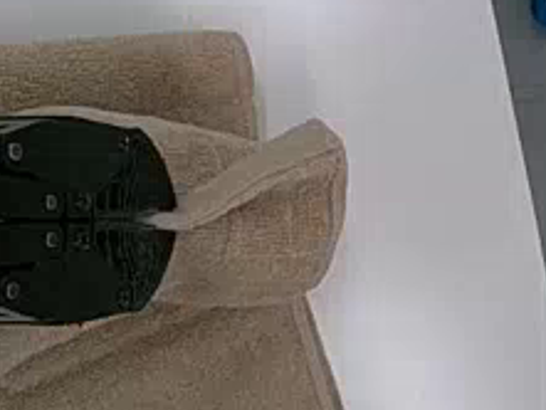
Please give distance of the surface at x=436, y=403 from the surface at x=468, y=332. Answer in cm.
From the surface at x=436, y=403 to the surface at x=468, y=332 it is 5.9 centimeters.
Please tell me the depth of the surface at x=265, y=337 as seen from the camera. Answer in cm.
The depth of the surface at x=265, y=337 is 30.9 centimeters.
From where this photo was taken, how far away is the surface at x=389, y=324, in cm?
Looking through the camera, the surface at x=389, y=324 is about 35.6 centimeters away.
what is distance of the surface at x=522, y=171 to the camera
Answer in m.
Seen from the camera, the surface at x=522, y=171 lies at a depth of 0.428 meters.
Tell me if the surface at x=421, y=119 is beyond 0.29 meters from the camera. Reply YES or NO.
YES.
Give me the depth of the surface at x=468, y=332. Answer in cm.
In this image, the depth of the surface at x=468, y=332 is roughly 38.9 centimeters.
